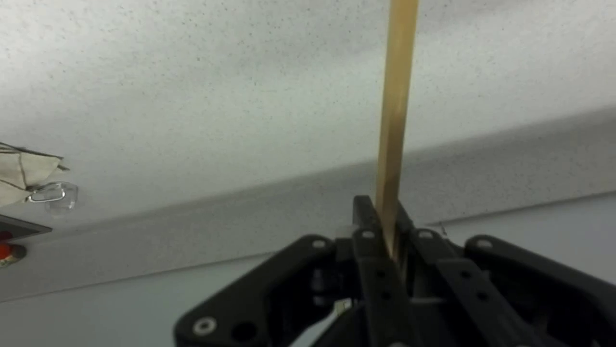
closest between point column 166, row 250 and point column 11, row 153 ... Point column 11, row 153.
point column 428, row 244–point column 141, row 288 distance ... 58.8 centimetres.
point column 248, row 85 depth estimate ... 34.0 centimetres.
distance from camera to point column 100, row 216 ... 58.6 centimetres.
camera range to point column 163, row 235 ... 59.9 centimetres.
estimated depth of point column 141, row 288 ... 58.6 centimetres.
camera depth of point column 428, row 244 ... 12.1 centimetres.
